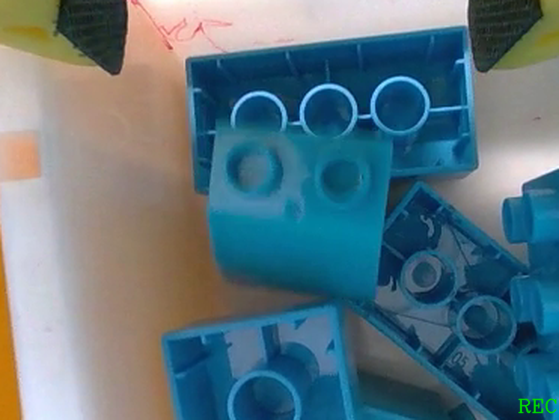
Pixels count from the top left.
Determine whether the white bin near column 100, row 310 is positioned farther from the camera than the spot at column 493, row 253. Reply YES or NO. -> NO.
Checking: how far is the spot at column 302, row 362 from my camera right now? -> 4.2 in.
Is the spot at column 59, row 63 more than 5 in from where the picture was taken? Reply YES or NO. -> NO.
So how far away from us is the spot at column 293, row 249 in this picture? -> 4.4 in.
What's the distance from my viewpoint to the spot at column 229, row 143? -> 4.5 in.
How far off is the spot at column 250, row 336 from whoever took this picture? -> 4.1 in.
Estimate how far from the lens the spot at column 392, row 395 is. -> 5.1 in.
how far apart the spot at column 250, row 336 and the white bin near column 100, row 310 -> 1.1 in.
